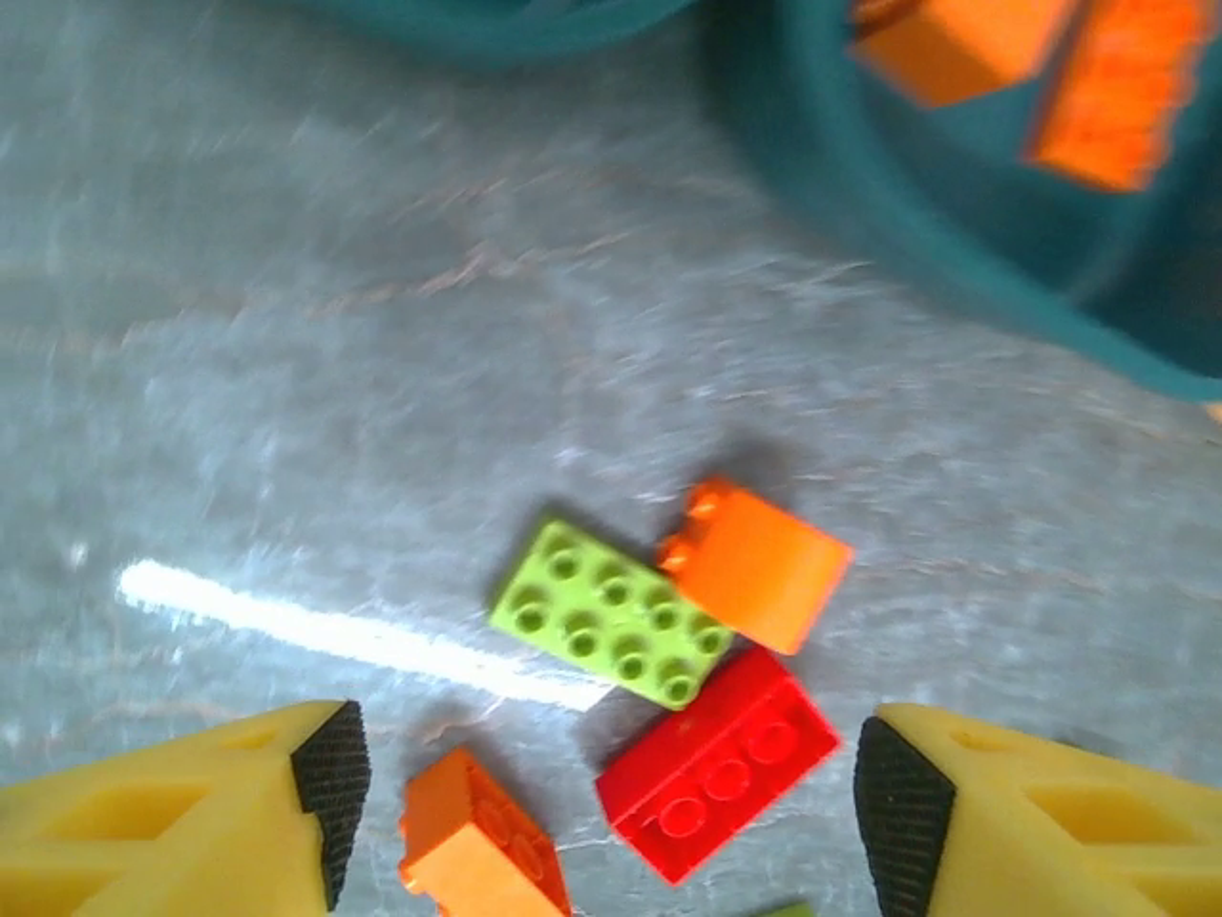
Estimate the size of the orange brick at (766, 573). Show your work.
Real size ≈ 4.0 cm
Opposite edges: (683, 529), (822, 604)
Apparent size = √((822 − 683)² + (604 − 529)²) = 158 px
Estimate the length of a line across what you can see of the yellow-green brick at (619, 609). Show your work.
Real size ≈ 3.2 cm
Opposite edges: (586, 670), (643, 566)
Apparent size = √((643 − 586)² + (670 − 566)²) = 119 px
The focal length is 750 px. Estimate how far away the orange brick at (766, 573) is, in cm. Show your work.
Distance from the camera = focal length × real size ÷ apparent size = 750 × 4.0 ÷ 158 = 19.0 cm
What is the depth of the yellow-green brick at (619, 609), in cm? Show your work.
Distance from the camera = focal length × real size ÷ apparent size = 750 × 3.2 ÷ 119 = 20.2 cm
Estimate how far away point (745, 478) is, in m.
0.211
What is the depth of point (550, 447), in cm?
19.4
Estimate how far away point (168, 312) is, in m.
0.165
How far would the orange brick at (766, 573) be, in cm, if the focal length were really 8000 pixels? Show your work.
Distance from the camera = focal length × real size ÷ apparent size = 8000 × 4.0 ÷ 158 = 202.5 cm
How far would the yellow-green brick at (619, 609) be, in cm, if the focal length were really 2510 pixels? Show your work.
Distance from the camera = focal length × real size ÷ apparent size = 2510 × 3.2 ÷ 119 = 67.5 cm
